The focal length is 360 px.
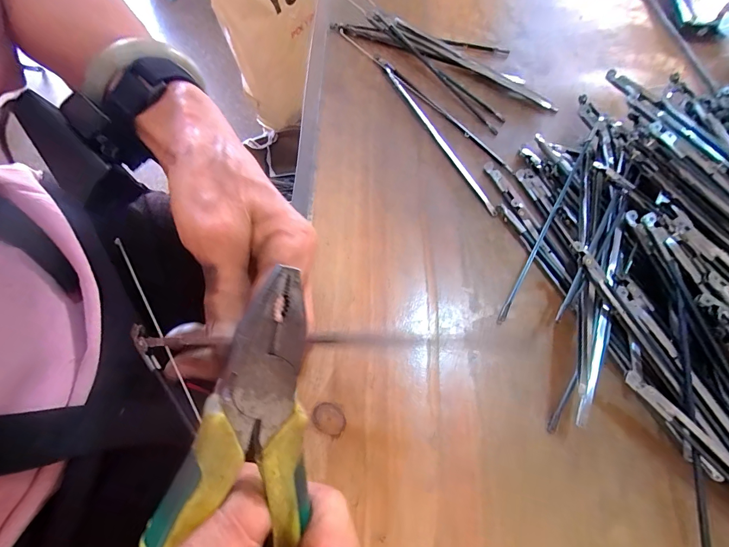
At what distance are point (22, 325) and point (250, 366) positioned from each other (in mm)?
215

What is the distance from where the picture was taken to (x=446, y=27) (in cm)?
38.1

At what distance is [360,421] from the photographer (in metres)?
0.211

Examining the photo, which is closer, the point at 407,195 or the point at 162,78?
the point at 162,78

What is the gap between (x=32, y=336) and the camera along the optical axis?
0.228 metres

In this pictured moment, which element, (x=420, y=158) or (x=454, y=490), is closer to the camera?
(x=454, y=490)

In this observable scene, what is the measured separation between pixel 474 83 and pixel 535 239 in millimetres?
161

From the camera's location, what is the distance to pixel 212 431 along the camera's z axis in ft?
0.340

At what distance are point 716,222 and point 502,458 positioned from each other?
18.9cm

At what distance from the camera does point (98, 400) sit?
0.811 ft

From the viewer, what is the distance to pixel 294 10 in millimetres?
752

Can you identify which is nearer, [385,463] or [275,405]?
[275,405]

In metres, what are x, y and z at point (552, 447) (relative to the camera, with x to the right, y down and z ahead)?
(0.105, 0.097, 0.199)

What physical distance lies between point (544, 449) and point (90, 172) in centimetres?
29.4

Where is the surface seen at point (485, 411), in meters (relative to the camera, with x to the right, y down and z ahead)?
(0.071, 0.081, 0.208)

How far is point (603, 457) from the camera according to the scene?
19.6 centimetres

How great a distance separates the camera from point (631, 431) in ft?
0.660

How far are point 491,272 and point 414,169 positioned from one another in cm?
10.2

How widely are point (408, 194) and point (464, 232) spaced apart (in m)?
0.052

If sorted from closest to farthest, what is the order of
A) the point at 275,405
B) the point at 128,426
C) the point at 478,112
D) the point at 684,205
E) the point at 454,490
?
the point at 275,405 → the point at 454,490 → the point at 684,205 → the point at 128,426 → the point at 478,112

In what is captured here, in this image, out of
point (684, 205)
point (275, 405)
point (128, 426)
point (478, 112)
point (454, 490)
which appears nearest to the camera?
point (275, 405)

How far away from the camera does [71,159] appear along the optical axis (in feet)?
0.641

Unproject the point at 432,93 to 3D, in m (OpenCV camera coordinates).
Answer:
(0.060, -0.158, 0.312)
